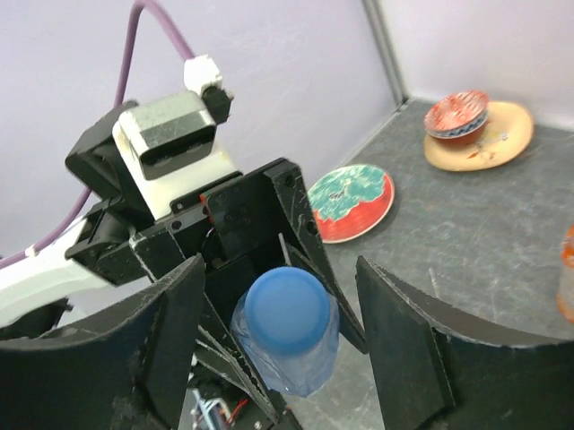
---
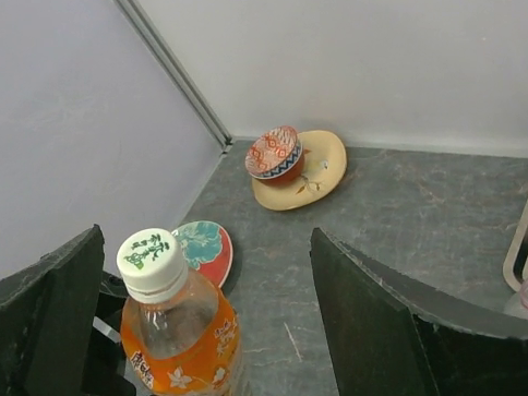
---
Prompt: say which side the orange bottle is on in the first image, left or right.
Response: right

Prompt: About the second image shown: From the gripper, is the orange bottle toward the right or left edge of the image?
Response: left

